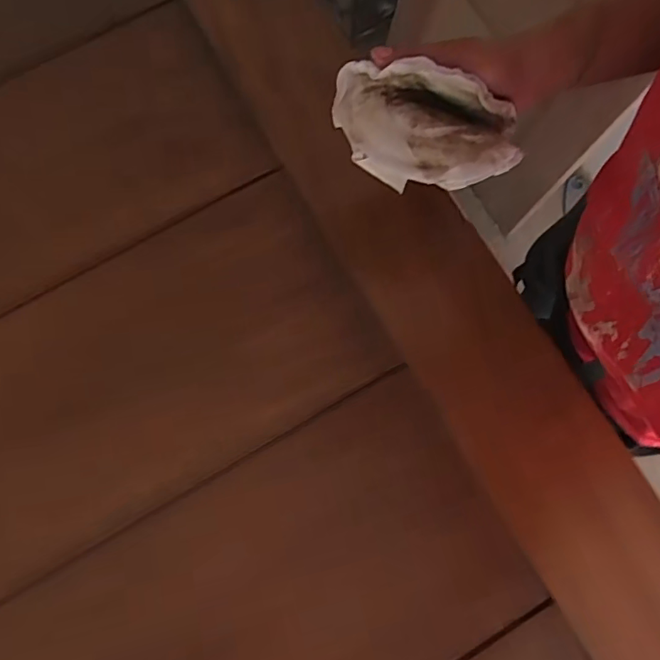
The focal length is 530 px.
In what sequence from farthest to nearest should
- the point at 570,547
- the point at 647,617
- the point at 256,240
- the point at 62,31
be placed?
the point at 62,31 > the point at 256,240 > the point at 570,547 > the point at 647,617

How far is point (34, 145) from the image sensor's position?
59.7 centimetres

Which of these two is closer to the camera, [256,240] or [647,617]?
[647,617]

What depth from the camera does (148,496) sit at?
0.516 meters

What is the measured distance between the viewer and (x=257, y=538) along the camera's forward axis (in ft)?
1.691

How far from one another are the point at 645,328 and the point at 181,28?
0.572 meters

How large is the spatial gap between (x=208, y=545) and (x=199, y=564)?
0.061 feet

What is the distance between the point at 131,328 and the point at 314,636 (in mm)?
345

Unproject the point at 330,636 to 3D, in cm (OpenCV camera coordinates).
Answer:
(0.0, 28.1, 48.8)

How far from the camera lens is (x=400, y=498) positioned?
53.3cm

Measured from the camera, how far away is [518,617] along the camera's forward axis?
49.9cm

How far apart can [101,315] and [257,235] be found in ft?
0.598

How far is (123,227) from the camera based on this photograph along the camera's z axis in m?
0.590

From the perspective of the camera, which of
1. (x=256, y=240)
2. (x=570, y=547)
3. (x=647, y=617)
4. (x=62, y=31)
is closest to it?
(x=647, y=617)

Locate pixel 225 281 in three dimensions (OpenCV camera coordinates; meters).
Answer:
(-0.113, -0.052, 0.575)

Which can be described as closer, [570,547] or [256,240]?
[570,547]

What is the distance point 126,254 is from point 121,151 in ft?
0.471

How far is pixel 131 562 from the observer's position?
20.00 inches

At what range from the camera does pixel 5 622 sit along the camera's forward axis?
49.8 centimetres

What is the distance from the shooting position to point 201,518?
0.518 m

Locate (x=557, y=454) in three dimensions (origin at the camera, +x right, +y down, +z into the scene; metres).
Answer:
(0.227, 0.124, 0.530)

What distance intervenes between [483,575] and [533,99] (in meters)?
0.436

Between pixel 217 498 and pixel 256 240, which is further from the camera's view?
pixel 256 240
